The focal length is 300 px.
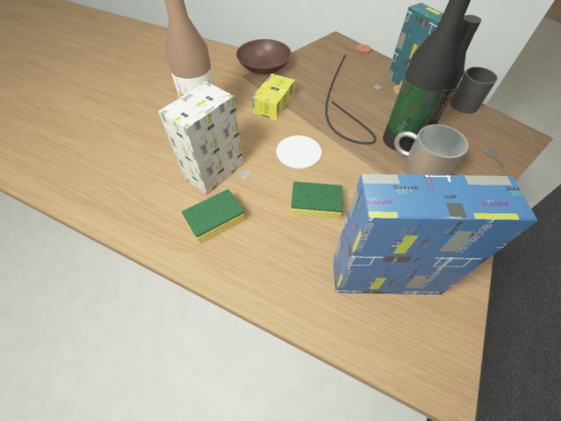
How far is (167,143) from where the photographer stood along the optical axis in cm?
67.7

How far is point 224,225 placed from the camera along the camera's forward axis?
0.534m

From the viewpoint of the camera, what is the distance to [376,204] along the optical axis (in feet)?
1.029

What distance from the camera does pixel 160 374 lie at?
1.070 m

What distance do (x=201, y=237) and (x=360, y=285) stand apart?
271mm

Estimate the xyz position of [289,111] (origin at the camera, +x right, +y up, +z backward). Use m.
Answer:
(0.021, 0.240, -0.741)

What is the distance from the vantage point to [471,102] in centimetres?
71.3

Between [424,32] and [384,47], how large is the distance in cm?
41.5

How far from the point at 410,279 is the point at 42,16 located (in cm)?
136.7

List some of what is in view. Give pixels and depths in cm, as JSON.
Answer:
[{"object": "gear", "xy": [363, 50], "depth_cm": 87.8}, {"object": "mug", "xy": [473, 89], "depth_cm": 69.1}, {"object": "box", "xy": [204, 135], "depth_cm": 50.0}, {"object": "key", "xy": [493, 154], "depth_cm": 65.6}]

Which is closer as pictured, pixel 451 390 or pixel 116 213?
pixel 451 390

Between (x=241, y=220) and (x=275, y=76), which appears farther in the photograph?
(x=275, y=76)

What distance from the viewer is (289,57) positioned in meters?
0.805

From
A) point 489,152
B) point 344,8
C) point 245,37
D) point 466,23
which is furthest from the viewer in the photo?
point 245,37

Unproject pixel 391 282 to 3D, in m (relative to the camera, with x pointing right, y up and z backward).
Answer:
(0.161, -0.104, -0.443)

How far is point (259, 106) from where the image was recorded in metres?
0.712

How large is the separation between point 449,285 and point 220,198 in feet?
1.295

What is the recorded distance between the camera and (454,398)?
0.405m
